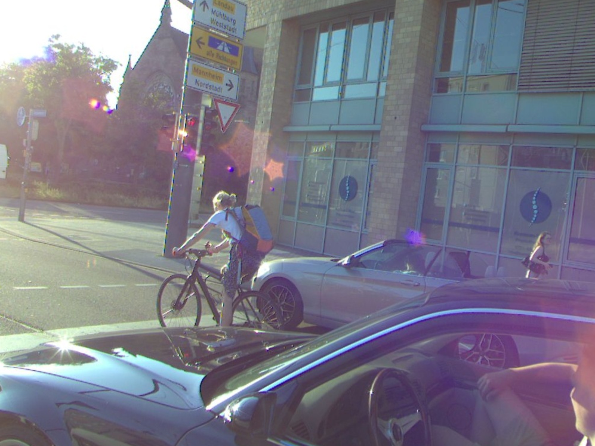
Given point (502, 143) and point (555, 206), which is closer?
point (555, 206)

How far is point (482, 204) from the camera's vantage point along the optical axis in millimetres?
13554

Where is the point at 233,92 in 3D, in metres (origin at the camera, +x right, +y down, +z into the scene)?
(-1.52, -3.00, 14.02)

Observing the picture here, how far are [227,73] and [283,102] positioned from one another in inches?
191

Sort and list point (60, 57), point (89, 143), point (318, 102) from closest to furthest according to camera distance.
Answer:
point (318, 102) → point (60, 57) → point (89, 143)

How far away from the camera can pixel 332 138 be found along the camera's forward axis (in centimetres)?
1719

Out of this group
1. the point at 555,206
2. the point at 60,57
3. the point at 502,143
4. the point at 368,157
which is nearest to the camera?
the point at 555,206

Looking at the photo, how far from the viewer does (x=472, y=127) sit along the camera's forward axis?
44.3ft

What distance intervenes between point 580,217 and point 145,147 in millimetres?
48191

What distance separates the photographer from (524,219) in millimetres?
12808

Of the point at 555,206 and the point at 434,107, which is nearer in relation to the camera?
the point at 555,206

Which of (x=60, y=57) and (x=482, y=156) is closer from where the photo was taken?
(x=482, y=156)

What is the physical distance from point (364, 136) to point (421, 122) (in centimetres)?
207

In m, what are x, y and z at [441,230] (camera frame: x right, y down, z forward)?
(3.54, 0.18, 14.35)

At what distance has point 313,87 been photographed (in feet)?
59.1

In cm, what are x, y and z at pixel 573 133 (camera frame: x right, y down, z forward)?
(573, -178, 1202)

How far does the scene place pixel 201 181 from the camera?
76.7ft

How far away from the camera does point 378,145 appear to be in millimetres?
16140

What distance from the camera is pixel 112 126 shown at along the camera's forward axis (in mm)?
62530

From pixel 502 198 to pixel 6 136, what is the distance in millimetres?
71908

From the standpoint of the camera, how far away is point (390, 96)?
48.1 ft

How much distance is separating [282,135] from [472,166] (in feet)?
22.5

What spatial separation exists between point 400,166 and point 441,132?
127cm
